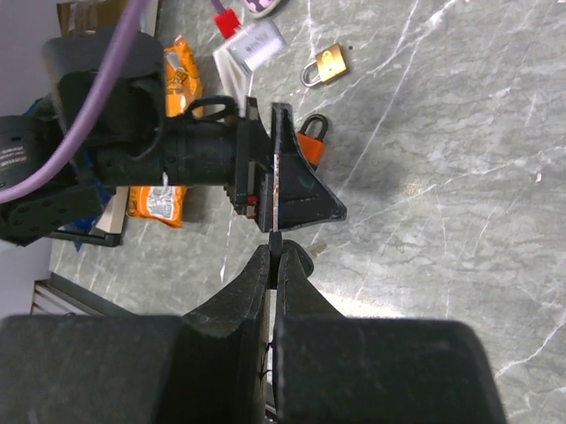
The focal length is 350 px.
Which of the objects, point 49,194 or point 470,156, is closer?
point 49,194

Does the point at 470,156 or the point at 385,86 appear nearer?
the point at 470,156

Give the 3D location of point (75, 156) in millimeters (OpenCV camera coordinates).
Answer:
(-147, -37, 237)

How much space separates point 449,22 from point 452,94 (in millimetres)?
74

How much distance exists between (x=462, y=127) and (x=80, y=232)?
2.023ft

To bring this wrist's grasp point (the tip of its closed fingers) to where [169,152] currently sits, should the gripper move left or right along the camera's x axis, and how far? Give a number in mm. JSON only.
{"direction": "left", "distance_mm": 88}

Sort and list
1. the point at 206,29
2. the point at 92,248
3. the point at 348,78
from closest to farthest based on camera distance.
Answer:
the point at 348,78 < the point at 206,29 < the point at 92,248

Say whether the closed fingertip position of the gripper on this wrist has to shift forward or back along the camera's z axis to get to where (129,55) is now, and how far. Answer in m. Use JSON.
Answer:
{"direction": "forward", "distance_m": 0.060}

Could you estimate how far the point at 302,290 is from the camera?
94 millimetres

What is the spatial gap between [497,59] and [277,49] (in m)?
0.211

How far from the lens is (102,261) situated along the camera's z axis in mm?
647

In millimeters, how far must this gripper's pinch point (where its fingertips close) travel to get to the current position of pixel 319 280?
264

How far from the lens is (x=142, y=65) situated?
0.687 feet

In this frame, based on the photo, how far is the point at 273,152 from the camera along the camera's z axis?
0.862 feet

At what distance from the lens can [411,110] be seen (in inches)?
14.08

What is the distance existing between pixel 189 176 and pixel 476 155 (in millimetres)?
260

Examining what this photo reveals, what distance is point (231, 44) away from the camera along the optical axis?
0.824ft

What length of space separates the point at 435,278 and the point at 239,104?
24.3 centimetres

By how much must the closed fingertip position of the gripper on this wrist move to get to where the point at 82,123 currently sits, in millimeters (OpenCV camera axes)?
(-118, -70, 56)

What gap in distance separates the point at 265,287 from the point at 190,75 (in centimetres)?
45.3

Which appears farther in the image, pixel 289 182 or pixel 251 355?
pixel 289 182

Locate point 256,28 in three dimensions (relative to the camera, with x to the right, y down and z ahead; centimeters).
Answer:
(-2.4, -13.4, 25.6)

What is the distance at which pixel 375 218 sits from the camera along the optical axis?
1.217ft

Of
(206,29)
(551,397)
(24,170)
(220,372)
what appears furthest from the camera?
(206,29)

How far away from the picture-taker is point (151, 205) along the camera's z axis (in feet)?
1.660

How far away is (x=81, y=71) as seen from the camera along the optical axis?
0.636ft

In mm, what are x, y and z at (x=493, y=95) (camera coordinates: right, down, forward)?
(189, -106, 318)
